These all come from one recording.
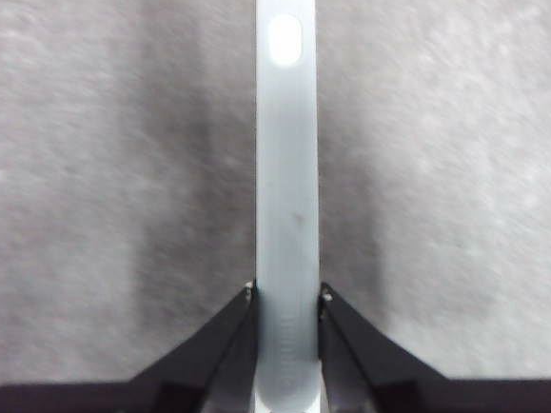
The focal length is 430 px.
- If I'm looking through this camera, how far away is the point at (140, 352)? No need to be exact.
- about 15 cm
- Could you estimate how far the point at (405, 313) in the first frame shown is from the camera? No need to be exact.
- about 17 cm
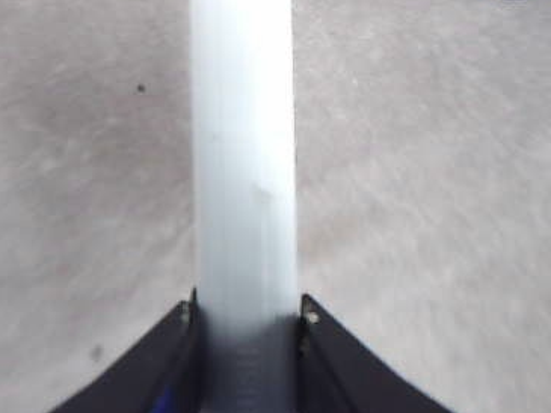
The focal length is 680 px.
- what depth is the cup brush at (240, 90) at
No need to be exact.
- about 11 cm
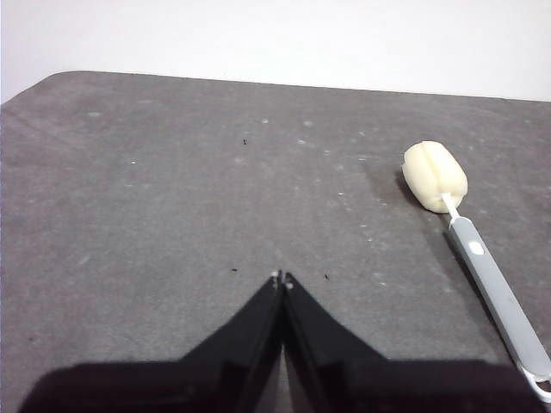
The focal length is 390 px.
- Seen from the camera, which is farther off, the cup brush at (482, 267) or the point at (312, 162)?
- the point at (312, 162)
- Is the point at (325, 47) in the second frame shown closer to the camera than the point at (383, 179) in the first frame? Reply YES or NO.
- NO
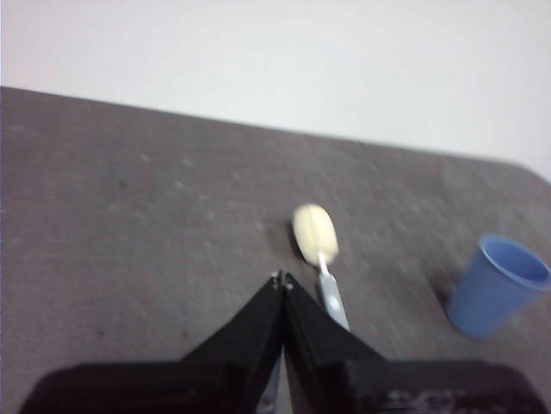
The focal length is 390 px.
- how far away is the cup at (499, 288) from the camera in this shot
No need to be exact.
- about 42 cm
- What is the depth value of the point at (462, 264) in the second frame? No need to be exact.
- about 32 cm
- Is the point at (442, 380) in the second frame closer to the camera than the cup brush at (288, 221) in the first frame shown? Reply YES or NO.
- NO
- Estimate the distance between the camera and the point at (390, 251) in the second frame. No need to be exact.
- about 31 cm
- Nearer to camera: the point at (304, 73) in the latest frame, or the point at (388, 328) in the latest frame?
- the point at (388, 328) in the latest frame
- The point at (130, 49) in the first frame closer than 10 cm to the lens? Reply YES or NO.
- NO
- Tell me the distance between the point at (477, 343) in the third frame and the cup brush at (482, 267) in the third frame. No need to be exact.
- about 6 cm
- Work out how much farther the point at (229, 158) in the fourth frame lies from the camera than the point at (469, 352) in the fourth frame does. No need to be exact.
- about 22 cm
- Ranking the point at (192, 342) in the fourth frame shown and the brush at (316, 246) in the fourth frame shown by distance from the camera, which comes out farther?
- the brush at (316, 246) in the fourth frame shown
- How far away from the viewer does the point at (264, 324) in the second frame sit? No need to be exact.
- about 12 cm
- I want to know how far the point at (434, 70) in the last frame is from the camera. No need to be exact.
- about 84 cm
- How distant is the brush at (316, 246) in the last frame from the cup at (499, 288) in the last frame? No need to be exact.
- about 20 cm
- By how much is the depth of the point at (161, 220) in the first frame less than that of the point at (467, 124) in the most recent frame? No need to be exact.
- 78 cm
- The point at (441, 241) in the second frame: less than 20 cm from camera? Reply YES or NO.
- NO
